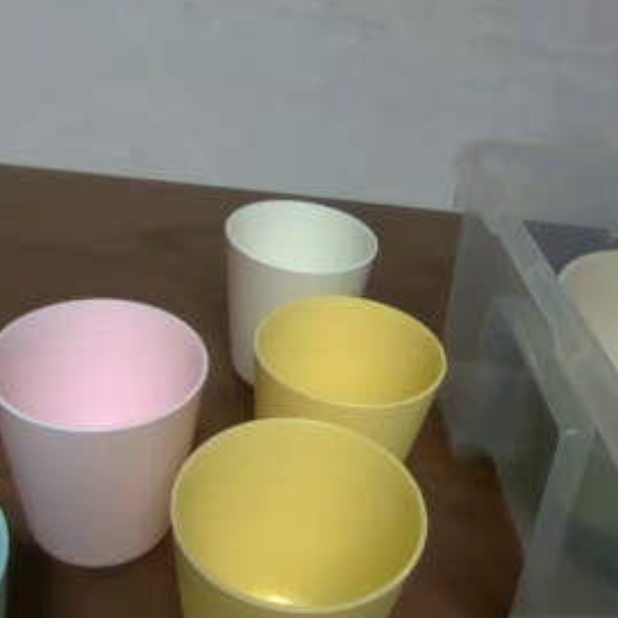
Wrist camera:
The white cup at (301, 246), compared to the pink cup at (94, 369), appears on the right side in the image.
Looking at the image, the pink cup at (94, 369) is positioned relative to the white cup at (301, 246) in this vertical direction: down.
